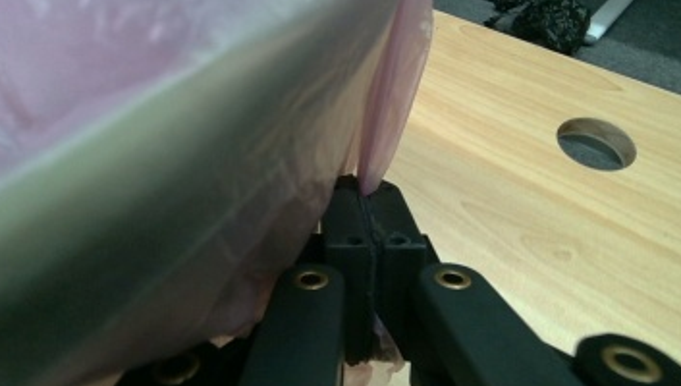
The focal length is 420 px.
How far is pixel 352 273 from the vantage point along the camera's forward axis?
0.079m

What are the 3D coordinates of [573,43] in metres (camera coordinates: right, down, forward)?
(0.736, -0.474, 1.336)

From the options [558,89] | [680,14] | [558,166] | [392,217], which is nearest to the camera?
[392,217]

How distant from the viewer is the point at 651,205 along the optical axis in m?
0.260

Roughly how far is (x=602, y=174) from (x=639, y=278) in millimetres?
71

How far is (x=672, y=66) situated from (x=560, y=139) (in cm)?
139.0

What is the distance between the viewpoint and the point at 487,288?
0.069 m

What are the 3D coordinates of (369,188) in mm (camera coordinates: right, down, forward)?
(7, -1, 111)

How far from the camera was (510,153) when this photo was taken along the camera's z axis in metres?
0.287

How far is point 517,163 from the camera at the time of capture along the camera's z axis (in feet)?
0.922

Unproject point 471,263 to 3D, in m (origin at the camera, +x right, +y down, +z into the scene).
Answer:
(0.073, 0.039, 0.240)

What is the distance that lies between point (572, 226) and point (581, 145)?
76 millimetres

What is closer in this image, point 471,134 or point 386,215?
point 386,215

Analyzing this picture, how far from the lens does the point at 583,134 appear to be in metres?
0.300

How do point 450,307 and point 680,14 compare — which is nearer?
point 450,307

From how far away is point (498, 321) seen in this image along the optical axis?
6.1cm

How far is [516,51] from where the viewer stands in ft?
1.156

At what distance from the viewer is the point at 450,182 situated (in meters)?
0.273

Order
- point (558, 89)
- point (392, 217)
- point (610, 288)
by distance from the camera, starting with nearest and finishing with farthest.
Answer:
point (392, 217) < point (610, 288) < point (558, 89)

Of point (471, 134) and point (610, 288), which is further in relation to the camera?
point (471, 134)

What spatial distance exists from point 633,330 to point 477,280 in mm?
198

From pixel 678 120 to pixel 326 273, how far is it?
0.338 metres

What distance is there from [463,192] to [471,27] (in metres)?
0.184
